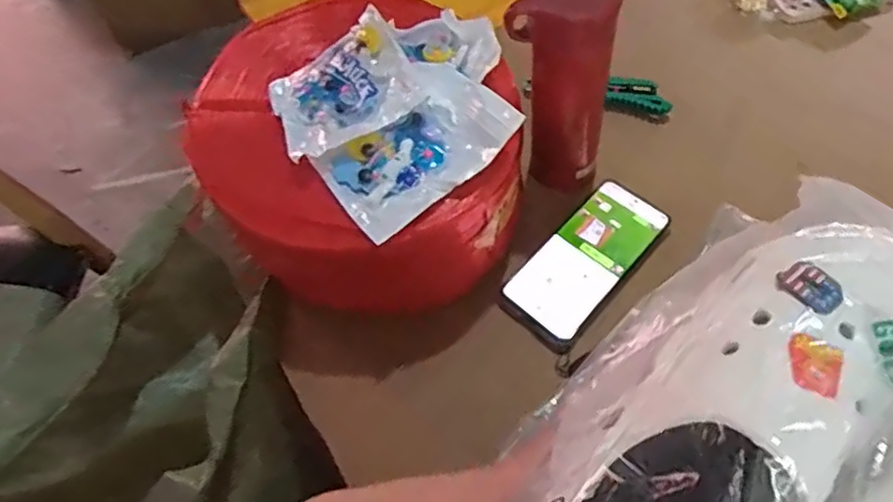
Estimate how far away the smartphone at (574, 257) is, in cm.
56.2
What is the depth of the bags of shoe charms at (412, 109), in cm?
49.8
